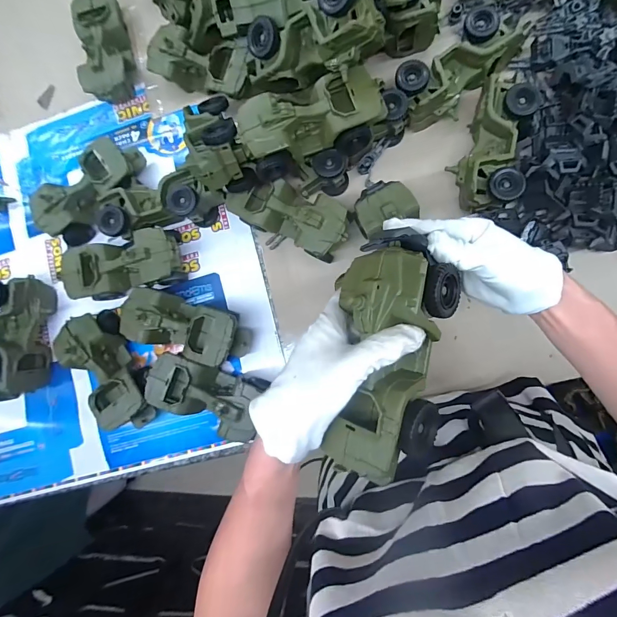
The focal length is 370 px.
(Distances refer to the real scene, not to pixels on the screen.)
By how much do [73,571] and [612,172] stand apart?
1.309 metres

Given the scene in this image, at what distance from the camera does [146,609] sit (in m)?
0.821

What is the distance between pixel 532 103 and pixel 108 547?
4.313 feet

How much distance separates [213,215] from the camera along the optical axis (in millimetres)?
599

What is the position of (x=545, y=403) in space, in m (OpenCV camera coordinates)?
(0.271, 0.107, 0.410)

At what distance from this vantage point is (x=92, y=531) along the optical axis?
1.077 meters

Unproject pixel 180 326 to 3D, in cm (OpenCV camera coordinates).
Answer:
(-18.4, 2.4, 54.8)

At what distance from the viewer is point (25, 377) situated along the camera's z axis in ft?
1.992

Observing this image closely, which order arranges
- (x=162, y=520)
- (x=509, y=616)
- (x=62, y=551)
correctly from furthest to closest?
(x=162, y=520), (x=62, y=551), (x=509, y=616)

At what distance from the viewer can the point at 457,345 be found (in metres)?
0.527

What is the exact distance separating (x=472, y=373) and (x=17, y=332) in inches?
27.57

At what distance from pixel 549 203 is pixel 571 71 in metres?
0.166

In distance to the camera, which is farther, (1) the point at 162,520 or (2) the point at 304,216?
(1) the point at 162,520

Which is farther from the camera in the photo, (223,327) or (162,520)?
(162,520)

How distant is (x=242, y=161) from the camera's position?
0.482 m

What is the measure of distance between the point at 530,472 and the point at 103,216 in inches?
23.47

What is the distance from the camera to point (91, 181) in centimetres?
57.4

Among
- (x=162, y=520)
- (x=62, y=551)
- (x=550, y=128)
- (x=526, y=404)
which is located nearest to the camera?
(x=526, y=404)

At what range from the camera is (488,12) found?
46.0 centimetres

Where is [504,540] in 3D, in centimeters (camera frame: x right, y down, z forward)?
(11.6, 13.6, 21.7)

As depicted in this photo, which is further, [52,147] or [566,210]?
[52,147]

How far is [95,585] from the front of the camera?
0.888 m

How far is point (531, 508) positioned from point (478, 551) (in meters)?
0.048
